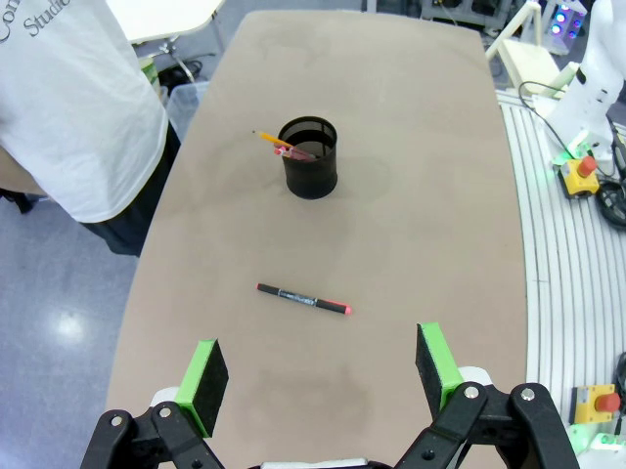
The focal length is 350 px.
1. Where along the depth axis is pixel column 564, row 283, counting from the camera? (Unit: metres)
0.599m.
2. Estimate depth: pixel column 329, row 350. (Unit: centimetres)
Its depth is about 46.0cm.
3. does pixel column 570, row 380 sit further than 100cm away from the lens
no
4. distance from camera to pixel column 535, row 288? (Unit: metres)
That's 0.601m.
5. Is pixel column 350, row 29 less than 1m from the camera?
yes
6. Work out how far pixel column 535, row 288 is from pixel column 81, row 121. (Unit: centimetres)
About 87.8cm apart.
